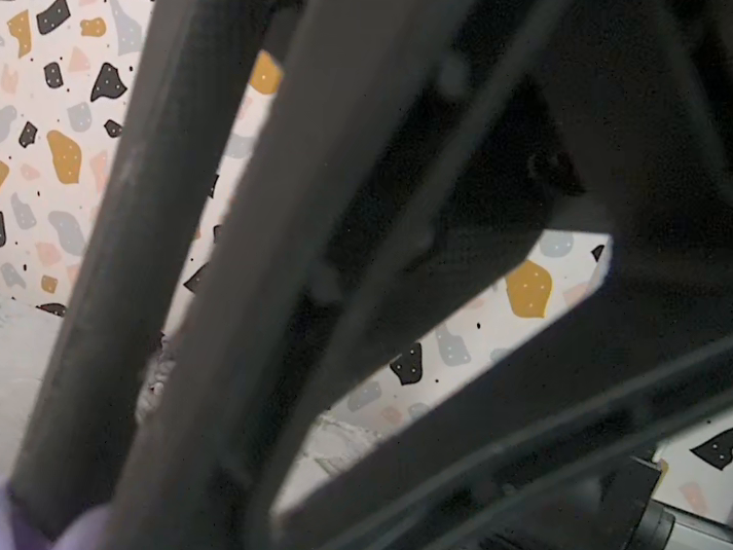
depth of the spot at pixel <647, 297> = 8.0 cm.
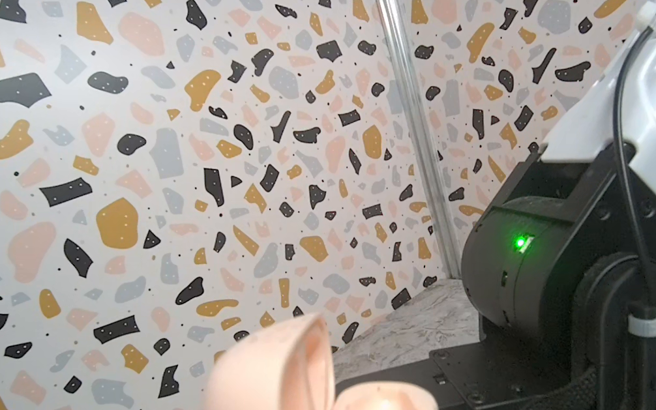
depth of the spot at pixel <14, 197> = 59.6 cm.
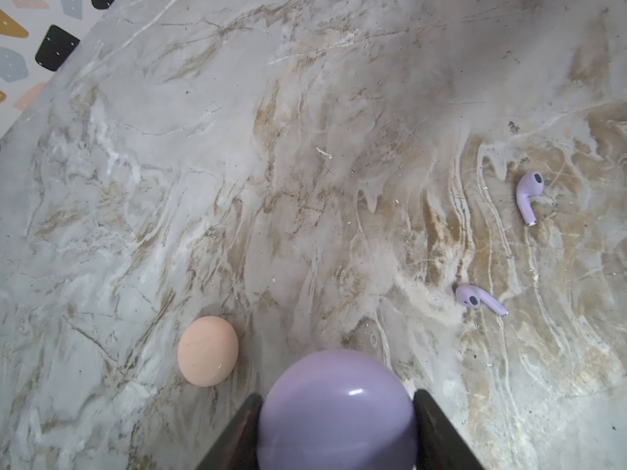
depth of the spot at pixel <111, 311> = 28.8 cm.
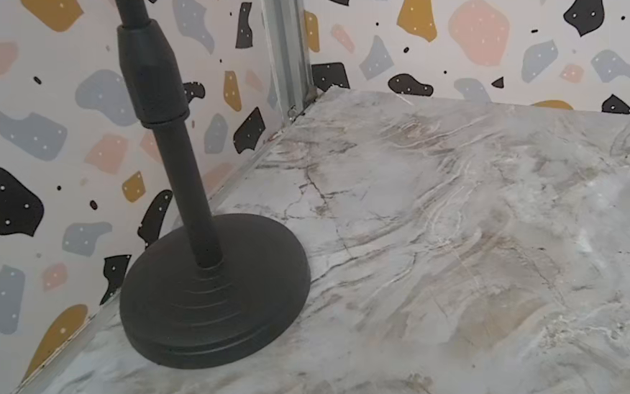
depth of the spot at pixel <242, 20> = 49.6 cm.
